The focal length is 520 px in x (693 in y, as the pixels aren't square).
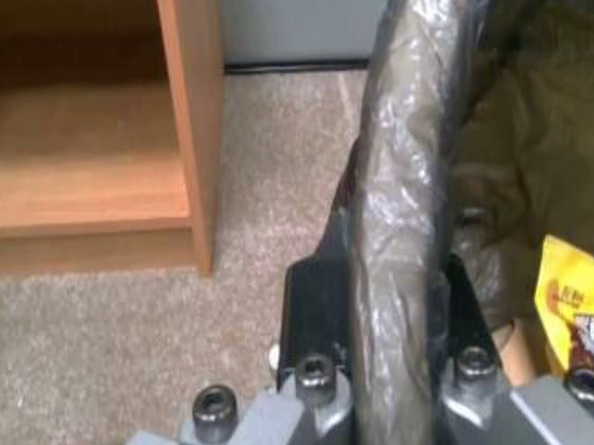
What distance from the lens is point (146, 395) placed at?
0.497 m

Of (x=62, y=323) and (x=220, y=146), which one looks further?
(x=220, y=146)

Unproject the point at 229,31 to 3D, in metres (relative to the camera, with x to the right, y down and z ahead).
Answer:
(-0.094, -0.204, 0.759)

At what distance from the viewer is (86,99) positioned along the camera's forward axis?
65.6 cm

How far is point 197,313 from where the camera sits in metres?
0.544

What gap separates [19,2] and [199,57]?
0.356 metres

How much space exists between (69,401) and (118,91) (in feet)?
0.977

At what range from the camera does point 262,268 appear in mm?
575

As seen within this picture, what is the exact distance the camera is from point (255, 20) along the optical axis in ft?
2.460

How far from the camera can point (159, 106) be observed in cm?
64.5

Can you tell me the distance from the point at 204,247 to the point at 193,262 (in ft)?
0.142

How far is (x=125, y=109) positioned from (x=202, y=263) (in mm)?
190

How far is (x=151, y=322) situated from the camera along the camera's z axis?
0.542m

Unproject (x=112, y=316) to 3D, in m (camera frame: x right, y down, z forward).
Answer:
(-0.187, 0.072, 0.548)

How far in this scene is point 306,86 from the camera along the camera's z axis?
2.538ft

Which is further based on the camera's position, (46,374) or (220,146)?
(220,146)

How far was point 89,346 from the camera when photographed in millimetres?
528

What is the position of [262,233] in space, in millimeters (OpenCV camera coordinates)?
(-37, 10, 606)

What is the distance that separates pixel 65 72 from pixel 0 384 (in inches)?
12.54

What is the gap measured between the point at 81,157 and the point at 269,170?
0.217m
